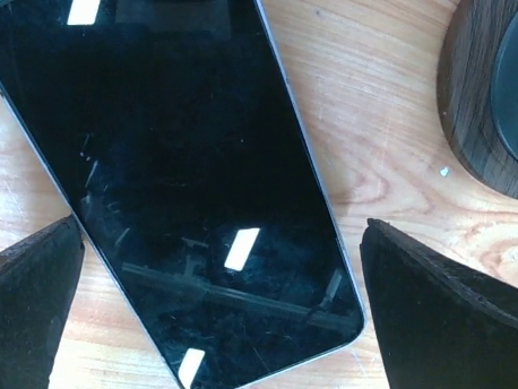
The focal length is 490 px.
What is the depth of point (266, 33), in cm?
13.5
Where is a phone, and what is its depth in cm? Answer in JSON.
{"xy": [127, 49], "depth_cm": 13.1}
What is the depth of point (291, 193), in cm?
15.3
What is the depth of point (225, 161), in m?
0.146
